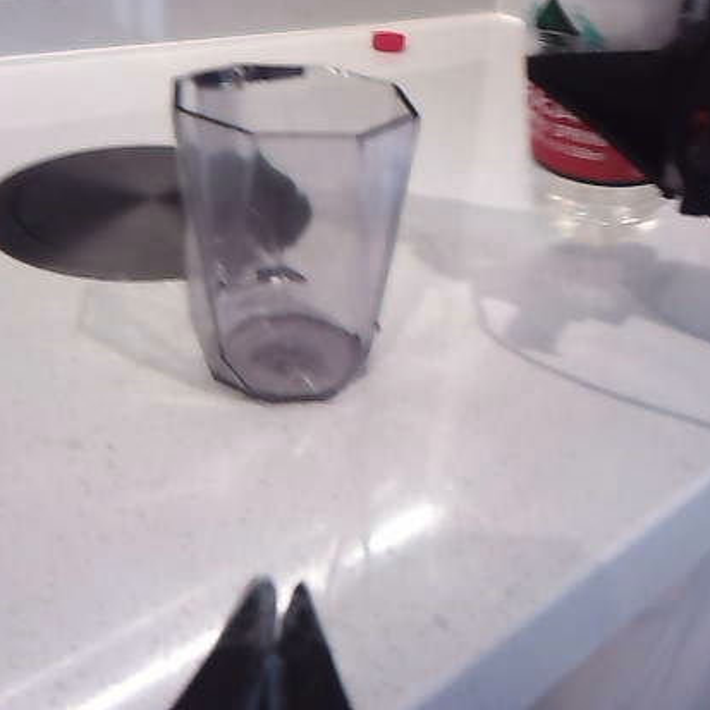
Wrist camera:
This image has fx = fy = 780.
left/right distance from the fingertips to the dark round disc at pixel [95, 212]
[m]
left: 0.128 m

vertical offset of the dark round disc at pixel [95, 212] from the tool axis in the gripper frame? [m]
down: 0.076 m

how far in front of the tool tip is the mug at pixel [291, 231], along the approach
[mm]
164 mm

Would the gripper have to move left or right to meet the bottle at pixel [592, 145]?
right

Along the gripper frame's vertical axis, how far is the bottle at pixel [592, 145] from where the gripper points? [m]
down: 0.028 m

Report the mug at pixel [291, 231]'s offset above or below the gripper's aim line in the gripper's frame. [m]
down: 0.022 m

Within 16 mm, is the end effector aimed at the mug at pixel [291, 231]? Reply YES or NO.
NO

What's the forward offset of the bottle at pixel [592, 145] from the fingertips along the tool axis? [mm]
272 mm

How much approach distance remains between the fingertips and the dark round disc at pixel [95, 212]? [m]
0.308 m

